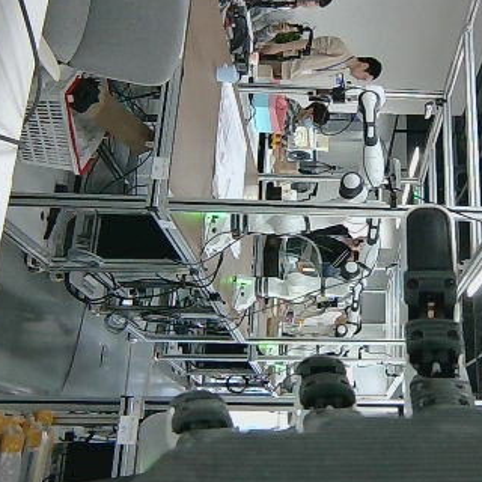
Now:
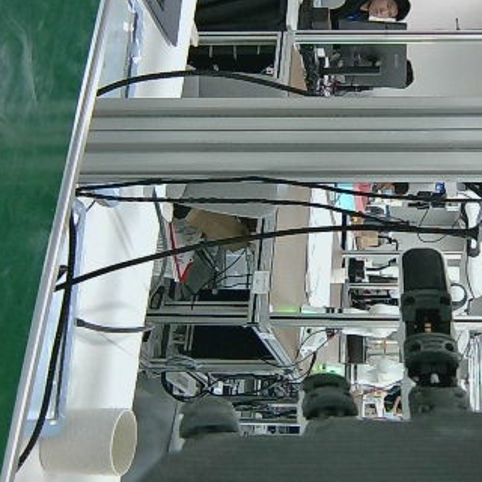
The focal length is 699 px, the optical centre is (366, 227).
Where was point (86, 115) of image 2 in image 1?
out of view
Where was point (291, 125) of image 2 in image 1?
out of view
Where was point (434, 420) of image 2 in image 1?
on the gripper
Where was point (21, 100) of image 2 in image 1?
out of view
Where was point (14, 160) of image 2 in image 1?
out of view
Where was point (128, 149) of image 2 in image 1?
out of view
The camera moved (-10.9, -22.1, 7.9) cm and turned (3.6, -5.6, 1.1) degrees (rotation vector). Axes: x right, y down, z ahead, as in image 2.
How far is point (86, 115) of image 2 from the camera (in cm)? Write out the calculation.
Same point in image 1: out of view, so can't triangulate
Depth ≈ 39.1 cm
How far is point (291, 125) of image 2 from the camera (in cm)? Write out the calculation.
Same point in image 1: out of view, so can't triangulate
Depth ≈ 52.8 cm
